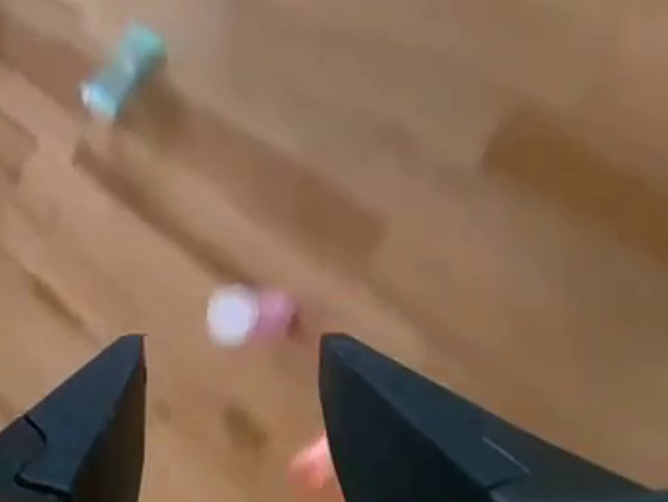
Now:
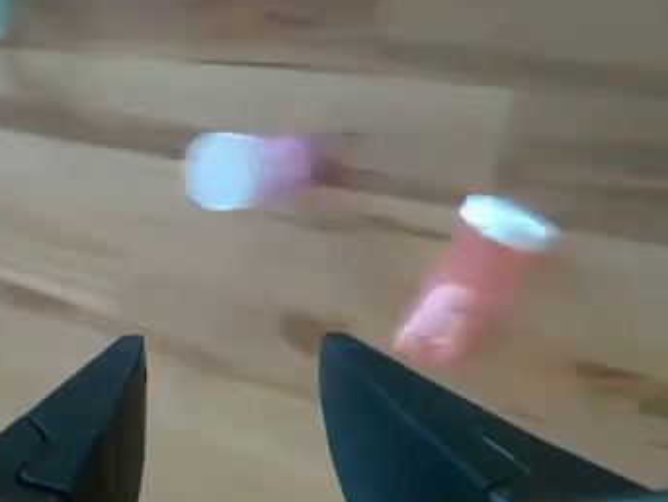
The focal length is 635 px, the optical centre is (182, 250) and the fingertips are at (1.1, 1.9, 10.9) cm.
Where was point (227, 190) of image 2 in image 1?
[228, 327]
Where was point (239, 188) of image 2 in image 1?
[236, 330]
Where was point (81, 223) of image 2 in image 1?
[115, 271]
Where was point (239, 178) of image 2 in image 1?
[241, 324]
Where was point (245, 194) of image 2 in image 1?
[238, 335]
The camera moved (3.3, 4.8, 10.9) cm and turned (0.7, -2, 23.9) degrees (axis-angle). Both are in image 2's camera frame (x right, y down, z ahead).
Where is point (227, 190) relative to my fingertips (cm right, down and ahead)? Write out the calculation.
Match in image 1: (228, 327)
Lens distortion: small
Corrected for the turn = (228, 327) rotated by (-0.7, 2, -23.9) degrees = (279, 305)
Disparity in y = 305 - 190 = 115 px
Pixels from centre = 305 - 250 = 55 px
Depth = (focal length * move down - pixels from centre * move ahead) / disparity = (635 * 4.8 - 55 * 10.9) / 115 = (3048 - 599.5) / 115 = 2448.5 / 115 = 21.3 cm
Right of the camera = (x - centre x) * depth / focal length = (227 - 182) * 21.3 / 635 = 1.5 cm
Down from the camera = (y - centre y) * depth / focal length = (190 - 250) * 21.3 / 635 = -2.0 cm
Offset = (right, down, depth) - fingertips = (1.5, -2.0, 21.3) - (1.1, 1.9, 10.9) = (0.4, -3.9, 10.4) cm
Between the fingers? no
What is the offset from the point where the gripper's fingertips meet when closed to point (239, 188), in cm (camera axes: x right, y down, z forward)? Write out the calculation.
Match in image 1: (236, 330)
Lens distortion: small
Corrected for the turn = (236, 330) rotated by (-0.7, 2, -23.9) degrees = (287, 305)
Disparity in y = 305 - 188 = 117 px
Pixels from centre = 305 - 250 = 55 px
Depth = (focal length * move down - pixels from centre * move ahead) / disparity = (635 * 4.8 - 55 * 10.9) / 117 = (3048 - 599.5) / 117 = 2448.5 / 117 = 20.9 cm
Right of the camera = (x - centre x) * depth / focal length = (239 - 182) * 20.9 / 635 = 1.9 cm
Down from the camera = (y - centre y) * depth / focal length = (188 - 250) * 20.9 / 635 = -2.0 cm
Offset = (right, down, depth) - fingertips = (1.9, -2.0, 20.9) - (1.1, 1.9, 10.9) = (0.8, -3.9, 10.0) cm
Between the fingers? no
